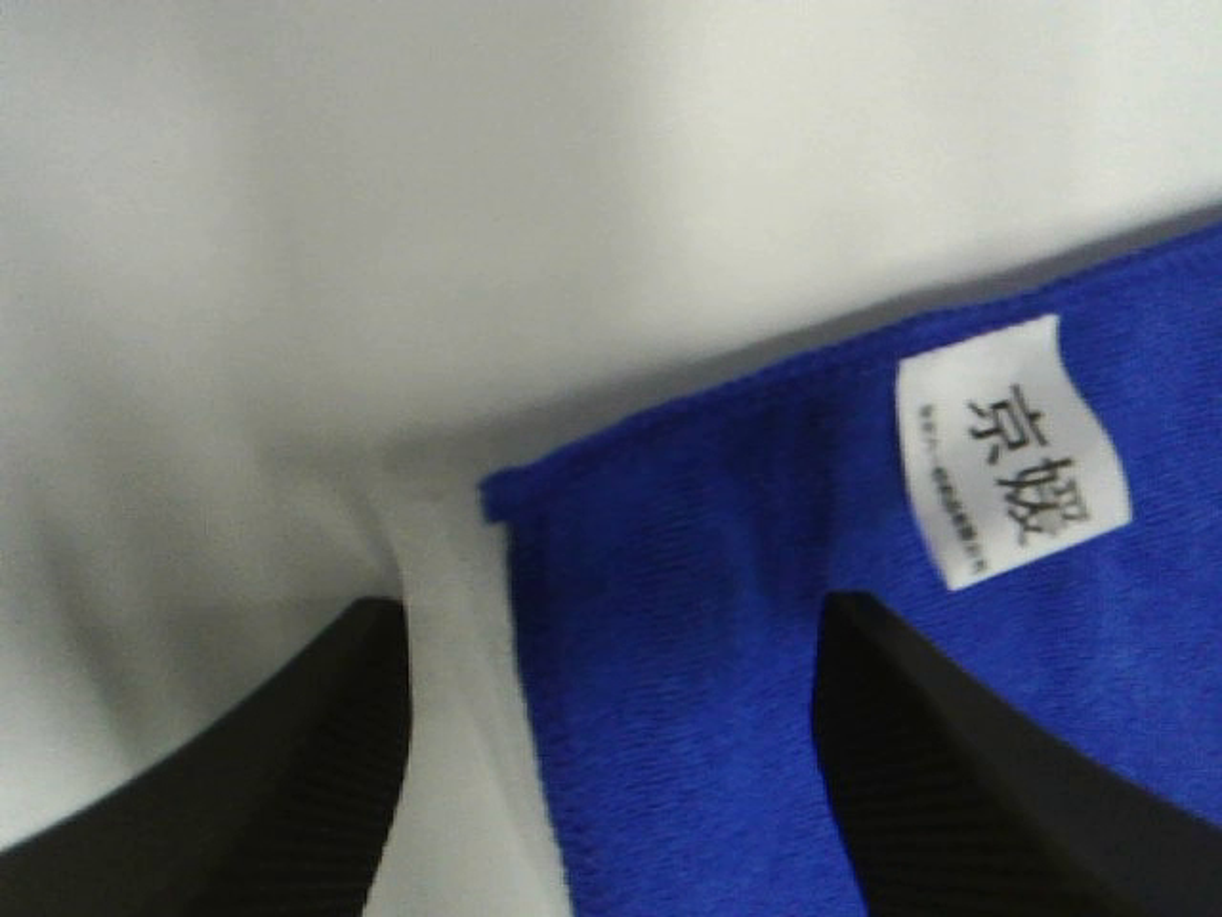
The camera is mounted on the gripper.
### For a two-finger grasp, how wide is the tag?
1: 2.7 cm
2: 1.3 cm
1

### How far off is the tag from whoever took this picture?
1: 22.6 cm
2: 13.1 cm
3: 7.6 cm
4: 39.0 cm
2

